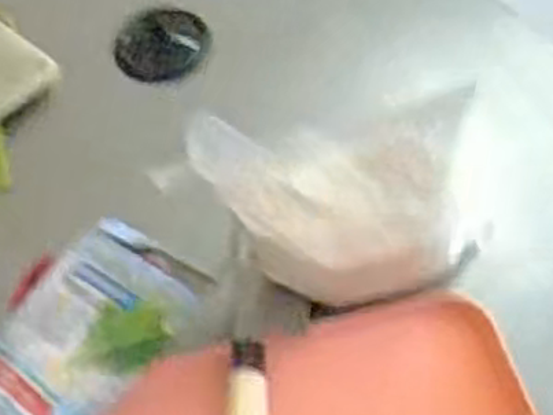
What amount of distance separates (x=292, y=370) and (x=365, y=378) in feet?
0.16

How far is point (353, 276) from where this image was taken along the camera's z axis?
606 millimetres

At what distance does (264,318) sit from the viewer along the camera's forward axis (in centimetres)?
65.9

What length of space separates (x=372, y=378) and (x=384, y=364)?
0.039 feet

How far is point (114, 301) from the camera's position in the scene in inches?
23.80

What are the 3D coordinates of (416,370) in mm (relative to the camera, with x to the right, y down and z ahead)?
(89, 103, 629)

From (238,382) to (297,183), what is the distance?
0.13 meters

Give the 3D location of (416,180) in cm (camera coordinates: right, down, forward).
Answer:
(8.4, -1.6, 58.7)

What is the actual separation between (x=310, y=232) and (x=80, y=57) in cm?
40.1

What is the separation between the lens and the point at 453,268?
2.158ft

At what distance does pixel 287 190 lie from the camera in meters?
0.60

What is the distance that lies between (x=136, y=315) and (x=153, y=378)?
0.152 ft

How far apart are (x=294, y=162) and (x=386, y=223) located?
6.8cm

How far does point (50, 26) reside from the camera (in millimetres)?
954

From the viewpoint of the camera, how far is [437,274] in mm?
641

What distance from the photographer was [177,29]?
805mm

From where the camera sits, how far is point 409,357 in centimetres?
63.4

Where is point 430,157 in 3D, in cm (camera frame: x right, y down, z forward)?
(9.2, -3.0, 58.5)
